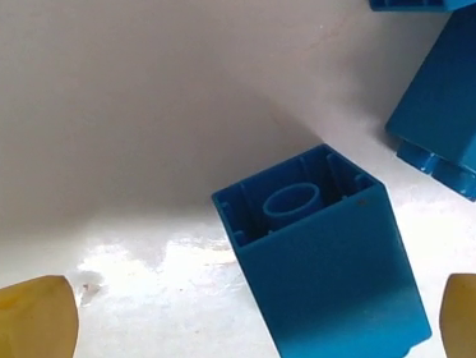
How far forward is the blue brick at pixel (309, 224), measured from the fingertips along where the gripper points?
0.3 inches forward.
